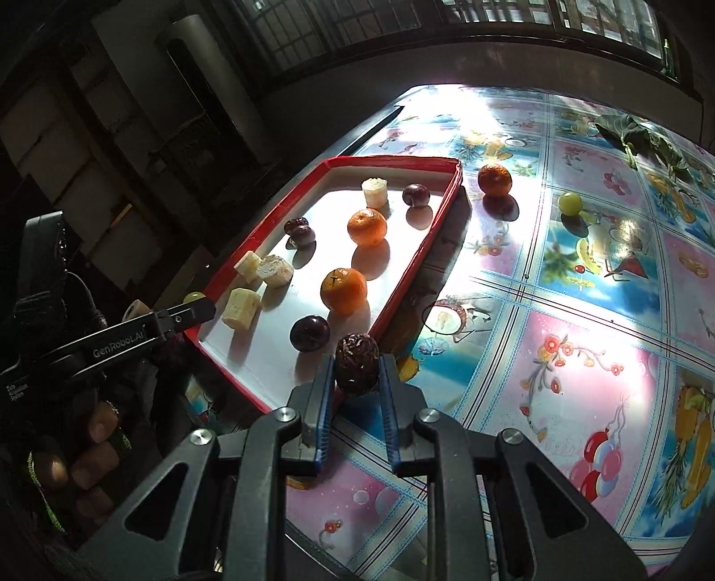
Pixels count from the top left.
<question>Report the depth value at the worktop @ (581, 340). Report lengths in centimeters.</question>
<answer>That's 14.0 cm.</answer>
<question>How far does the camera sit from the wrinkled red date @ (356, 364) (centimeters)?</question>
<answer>Roughly 11.9 cm.</answer>
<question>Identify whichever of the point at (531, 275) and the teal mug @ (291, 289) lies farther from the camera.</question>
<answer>I can't see the teal mug here.</answer>
